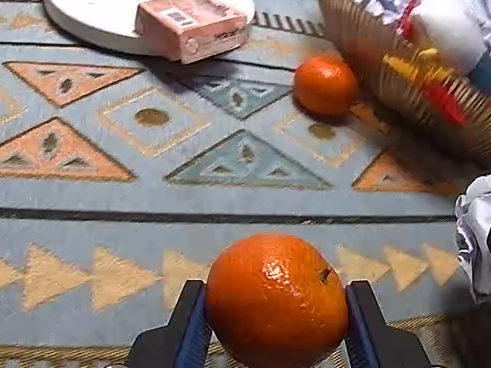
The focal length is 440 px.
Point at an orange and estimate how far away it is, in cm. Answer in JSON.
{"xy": [276, 304], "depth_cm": 9.9}
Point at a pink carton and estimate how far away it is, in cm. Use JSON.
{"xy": [188, 27], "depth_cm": 22.8}
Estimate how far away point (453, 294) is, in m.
0.207
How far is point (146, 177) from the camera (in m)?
0.197
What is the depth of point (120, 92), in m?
0.232
